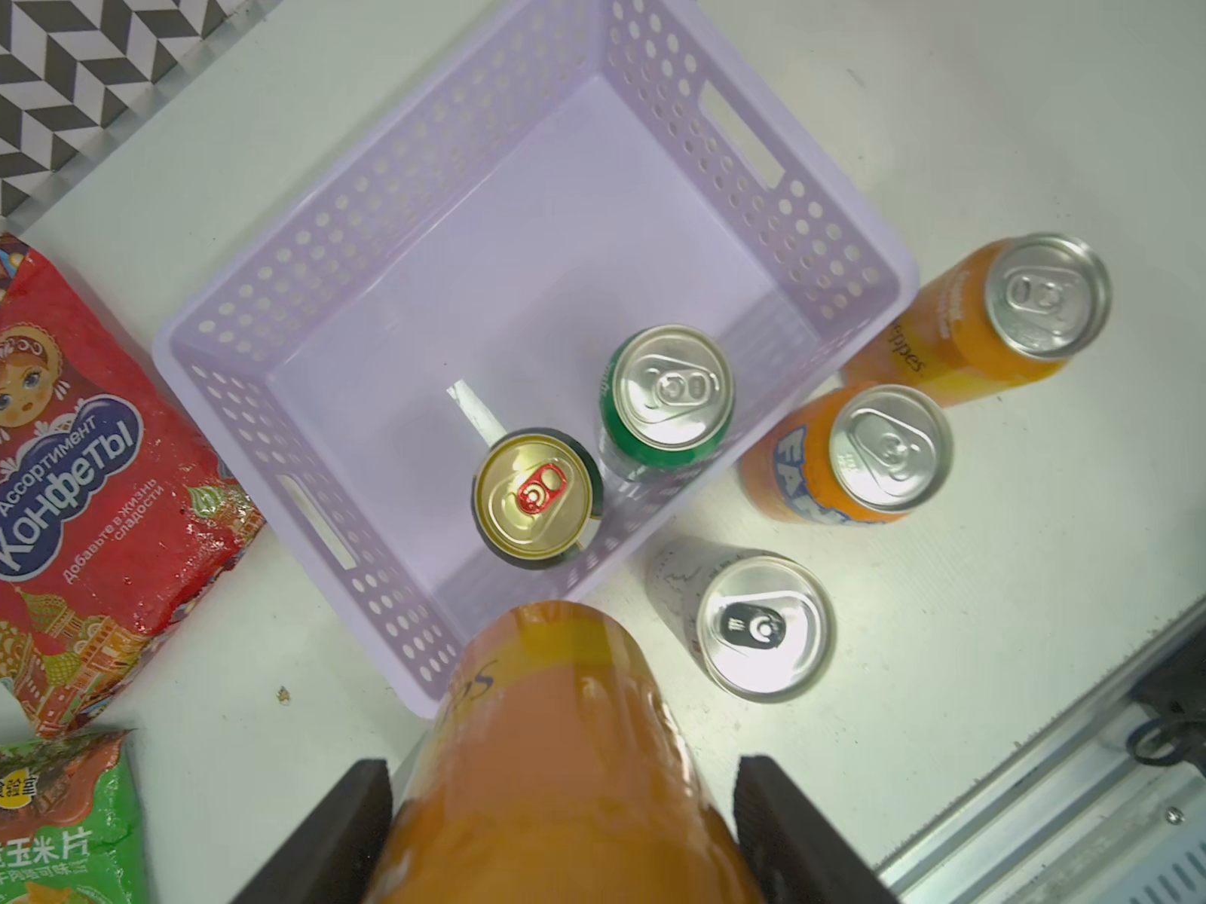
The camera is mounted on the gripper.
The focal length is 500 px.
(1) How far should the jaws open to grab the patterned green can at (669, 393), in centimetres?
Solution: ~6.1 cm
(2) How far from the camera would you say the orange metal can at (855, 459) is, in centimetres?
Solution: ~22.9 cm
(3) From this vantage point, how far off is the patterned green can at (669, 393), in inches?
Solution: ~9.4 in
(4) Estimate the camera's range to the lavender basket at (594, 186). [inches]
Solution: ~14.1 in
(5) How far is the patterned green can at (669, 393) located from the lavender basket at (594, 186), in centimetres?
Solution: ~19.9 cm
